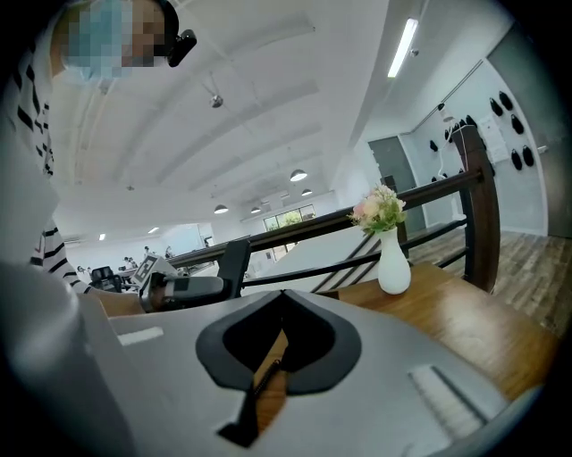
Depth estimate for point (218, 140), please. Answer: About 2.98 metres.
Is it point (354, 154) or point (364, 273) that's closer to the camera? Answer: Point (364, 273).
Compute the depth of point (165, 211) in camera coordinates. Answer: About 3.90 metres.
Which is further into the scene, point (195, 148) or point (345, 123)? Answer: Point (195, 148).
